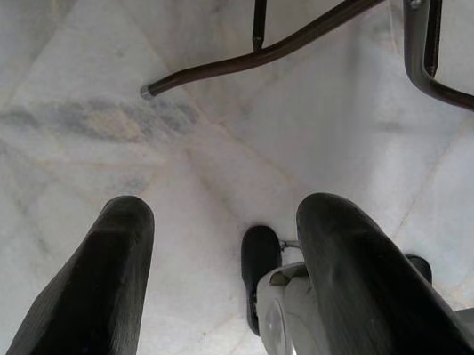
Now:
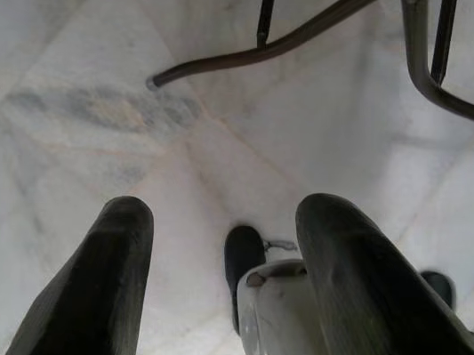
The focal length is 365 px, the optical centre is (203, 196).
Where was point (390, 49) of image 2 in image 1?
[378, 43]
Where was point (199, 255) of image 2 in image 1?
[209, 260]
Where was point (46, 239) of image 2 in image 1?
[53, 258]
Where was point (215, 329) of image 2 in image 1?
[232, 330]
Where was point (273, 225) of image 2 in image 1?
[279, 224]
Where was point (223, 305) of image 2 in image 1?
[237, 307]
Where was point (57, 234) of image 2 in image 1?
[63, 252]
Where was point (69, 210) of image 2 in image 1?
[74, 227]
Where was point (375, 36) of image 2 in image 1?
[363, 30]
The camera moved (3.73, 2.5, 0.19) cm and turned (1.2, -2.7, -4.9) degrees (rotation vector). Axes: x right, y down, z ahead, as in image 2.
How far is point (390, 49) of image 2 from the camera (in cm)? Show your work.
Match in image 1: (378, 43)
Lens distortion: small
Without the rotation = (378, 43) rotated by (-1.2, 2.7, 4.9) degrees = (411, 65)
Disparity in x = 411 - 390 = 21 px
Pixels from centre = 411 - 203 = 208 px
Depth = (focal length × move right - pixels from centre × move ahead) / disparity = (365 × 3.73 - 208 × 0.19) / 21 = (1361.45 - 39.52) / 21 = 1321.93 / 21 = 62.9 cm
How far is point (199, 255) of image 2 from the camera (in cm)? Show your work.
Match in image 1: (209, 260)
Lens distortion: small
Without the rotation = (209, 260) rotated by (-1.2, 2.7, 4.9) degrees = (220, 269)
Disparity in x = 220 - 199 = 21 px
Pixels from centre = 220 - 203 = 17 px
Depth = (focal length × move right - pixels from centre × move ahead) / disparity = (365 × 3.73 - 17 × 0.19) / 21 = (1361.45 - 3.23) / 21 = 1358.22 / 21 = 64.7 cm
